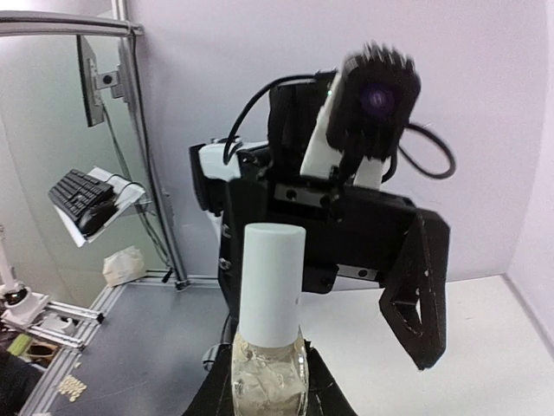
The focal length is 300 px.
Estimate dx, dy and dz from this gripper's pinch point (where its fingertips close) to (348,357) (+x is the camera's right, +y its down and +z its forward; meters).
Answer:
(0.173, 0.284, 0.507)

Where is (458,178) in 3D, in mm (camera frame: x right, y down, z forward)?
(476, -75, 652)

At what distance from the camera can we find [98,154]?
1.122 meters

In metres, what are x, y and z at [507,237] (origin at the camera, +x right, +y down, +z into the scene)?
(0.715, 0.088, 0.702)

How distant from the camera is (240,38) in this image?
0.578m

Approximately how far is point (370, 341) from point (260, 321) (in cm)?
66.9

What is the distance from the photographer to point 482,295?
0.682 metres

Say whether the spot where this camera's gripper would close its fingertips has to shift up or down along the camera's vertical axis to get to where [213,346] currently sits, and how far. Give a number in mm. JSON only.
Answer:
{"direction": "down", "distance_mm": 283}

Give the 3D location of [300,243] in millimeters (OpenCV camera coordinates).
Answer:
(8, 9, 77)

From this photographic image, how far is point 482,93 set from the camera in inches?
21.67

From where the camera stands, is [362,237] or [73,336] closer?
[362,237]

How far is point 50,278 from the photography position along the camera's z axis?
5.043ft

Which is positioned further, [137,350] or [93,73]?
[137,350]

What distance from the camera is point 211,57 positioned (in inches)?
23.74

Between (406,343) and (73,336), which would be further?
(73,336)

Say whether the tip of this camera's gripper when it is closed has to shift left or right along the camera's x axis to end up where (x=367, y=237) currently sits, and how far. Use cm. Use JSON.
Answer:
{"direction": "right", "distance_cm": 5.3}

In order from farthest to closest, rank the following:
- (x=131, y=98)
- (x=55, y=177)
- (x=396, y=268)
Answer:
1. (x=55, y=177)
2. (x=131, y=98)
3. (x=396, y=268)

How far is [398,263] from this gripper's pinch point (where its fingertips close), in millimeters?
99

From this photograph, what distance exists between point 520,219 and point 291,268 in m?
0.949

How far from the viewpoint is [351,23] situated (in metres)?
0.537

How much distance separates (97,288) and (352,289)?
56.33 inches

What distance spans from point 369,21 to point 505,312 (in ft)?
2.665

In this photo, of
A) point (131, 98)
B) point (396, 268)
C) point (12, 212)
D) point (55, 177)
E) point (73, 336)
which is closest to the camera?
point (396, 268)

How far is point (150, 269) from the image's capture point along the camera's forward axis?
0.964 m

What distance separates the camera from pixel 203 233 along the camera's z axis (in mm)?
810

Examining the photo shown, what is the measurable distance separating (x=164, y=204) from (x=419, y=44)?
0.743m

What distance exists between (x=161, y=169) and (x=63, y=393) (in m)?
0.637
